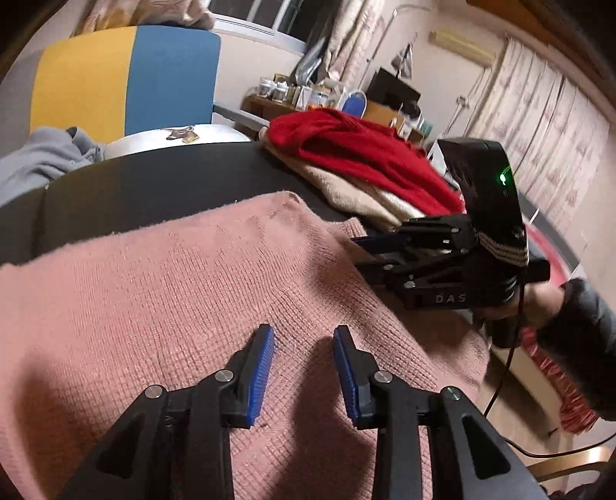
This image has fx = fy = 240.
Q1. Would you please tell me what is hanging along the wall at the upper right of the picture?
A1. It is a patterned curtain.

Q2. Determine whether the black table located at <154, 181> is positioned at a distance of less than 20 cm from the camera. Answer yes or no.
A2. no

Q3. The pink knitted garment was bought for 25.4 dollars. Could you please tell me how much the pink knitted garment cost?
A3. The pink knitted garment cost 25.4 dollars.

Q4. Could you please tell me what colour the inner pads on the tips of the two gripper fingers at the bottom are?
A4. Blue.

Q5. From the viewpoint of this shot, is the red garment located at <347, 146> under 50 cm away? Answer yes or no.
A5. yes

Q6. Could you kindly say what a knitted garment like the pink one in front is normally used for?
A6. It is normally worn to keep the body warm.

